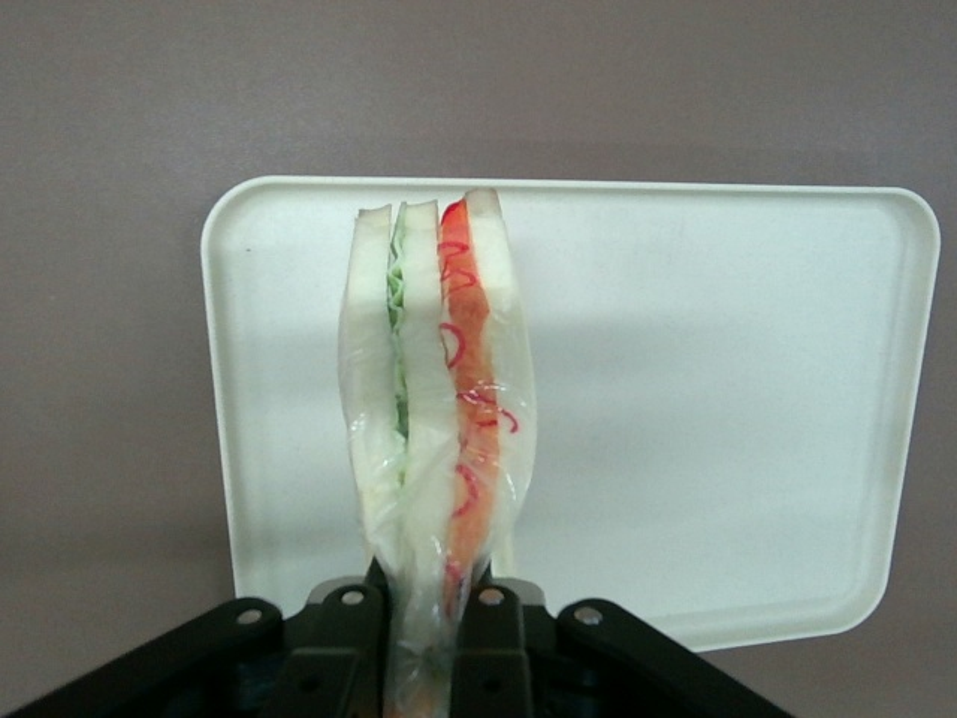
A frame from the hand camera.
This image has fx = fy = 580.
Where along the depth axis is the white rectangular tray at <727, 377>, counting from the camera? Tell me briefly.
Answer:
From the viewpoint of this photo, the white rectangular tray at <727, 377> is 32.0 centimetres away.
